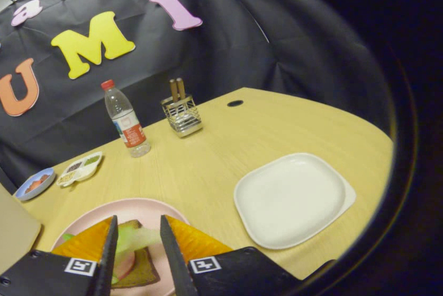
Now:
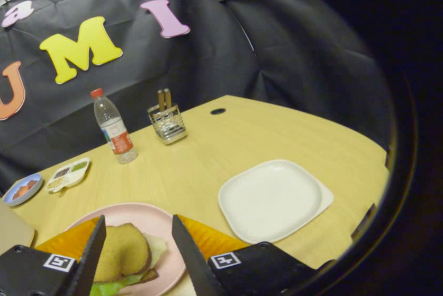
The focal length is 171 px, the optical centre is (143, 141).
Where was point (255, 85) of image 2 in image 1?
[273, 77]
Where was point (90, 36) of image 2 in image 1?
[101, 31]
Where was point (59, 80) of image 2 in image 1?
[72, 75]
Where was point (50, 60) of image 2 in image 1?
[62, 55]
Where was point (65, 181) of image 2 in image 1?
[76, 175]
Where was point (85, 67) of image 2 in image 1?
[98, 61]
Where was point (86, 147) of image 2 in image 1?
[100, 141]
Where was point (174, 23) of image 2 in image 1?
[186, 15]
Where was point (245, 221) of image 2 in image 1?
[261, 219]
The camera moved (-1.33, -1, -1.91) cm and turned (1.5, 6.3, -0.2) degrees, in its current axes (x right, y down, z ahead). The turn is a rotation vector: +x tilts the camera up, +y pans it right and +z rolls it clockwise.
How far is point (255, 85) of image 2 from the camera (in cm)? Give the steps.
Same point in image 1: (273, 77)
Lens distortion: too large to triangulate
Depth by eye ≈ 78.5 cm
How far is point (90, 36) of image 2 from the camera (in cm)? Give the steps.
Same point in image 1: (101, 31)
Lens distortion: too large to triangulate
Depth by eye ≈ 66.1 cm
